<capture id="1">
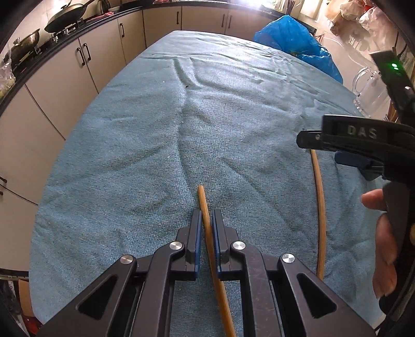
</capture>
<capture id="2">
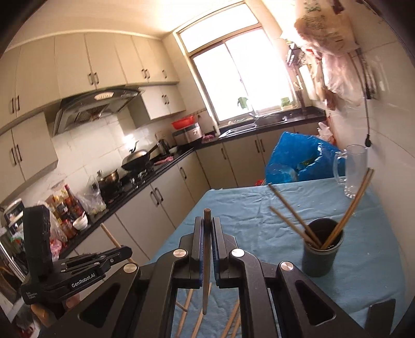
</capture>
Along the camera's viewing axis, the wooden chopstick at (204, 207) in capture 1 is 128 millimetres out.
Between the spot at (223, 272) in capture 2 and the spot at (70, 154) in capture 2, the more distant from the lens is the spot at (70, 154) in capture 2.
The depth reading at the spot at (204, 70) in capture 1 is 219 millimetres.
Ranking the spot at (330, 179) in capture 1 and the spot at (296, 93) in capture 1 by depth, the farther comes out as the spot at (296, 93) in capture 1.
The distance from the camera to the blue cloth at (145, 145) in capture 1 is 150 millimetres.
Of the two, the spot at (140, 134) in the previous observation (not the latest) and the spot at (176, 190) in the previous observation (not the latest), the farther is the spot at (140, 134) in the previous observation (not the latest).
